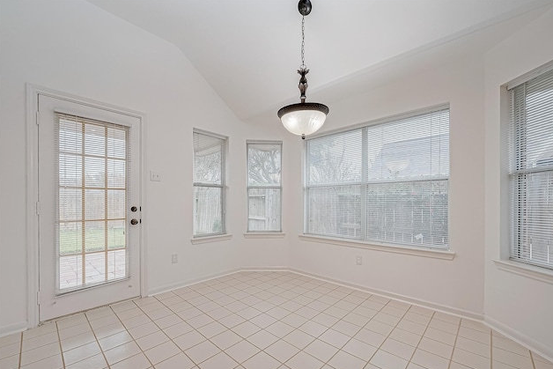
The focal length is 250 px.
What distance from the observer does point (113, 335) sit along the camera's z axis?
7.40 ft

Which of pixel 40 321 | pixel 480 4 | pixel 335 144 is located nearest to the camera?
pixel 480 4

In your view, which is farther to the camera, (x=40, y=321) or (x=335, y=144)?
(x=335, y=144)

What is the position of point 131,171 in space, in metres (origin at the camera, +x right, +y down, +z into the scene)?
(-1.75, -0.16, 3.03)

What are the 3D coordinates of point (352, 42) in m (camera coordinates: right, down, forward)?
(0.79, -1.46, 2.59)

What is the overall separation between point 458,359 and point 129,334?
2.76 metres

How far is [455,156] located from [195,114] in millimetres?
3368

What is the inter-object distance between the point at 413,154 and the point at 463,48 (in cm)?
116

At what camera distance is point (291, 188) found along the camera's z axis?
430 centimetres

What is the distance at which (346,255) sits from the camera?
356cm

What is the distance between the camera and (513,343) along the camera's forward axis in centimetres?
215

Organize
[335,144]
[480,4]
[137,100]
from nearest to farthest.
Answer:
[480,4] < [137,100] < [335,144]

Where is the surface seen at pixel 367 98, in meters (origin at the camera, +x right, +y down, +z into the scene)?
(1.24, -1.17, 3.41)

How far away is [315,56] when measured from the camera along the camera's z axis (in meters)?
2.87

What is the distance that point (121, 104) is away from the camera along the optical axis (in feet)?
9.65

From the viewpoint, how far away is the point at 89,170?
2.72 m

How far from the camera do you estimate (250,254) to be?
429cm

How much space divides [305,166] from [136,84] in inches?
104

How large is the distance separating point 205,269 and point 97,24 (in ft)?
11.0

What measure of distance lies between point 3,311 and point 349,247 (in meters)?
3.68

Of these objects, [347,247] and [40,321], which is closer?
[40,321]

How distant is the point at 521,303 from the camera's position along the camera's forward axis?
2.19m

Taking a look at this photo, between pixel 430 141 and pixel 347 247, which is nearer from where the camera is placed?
pixel 430 141
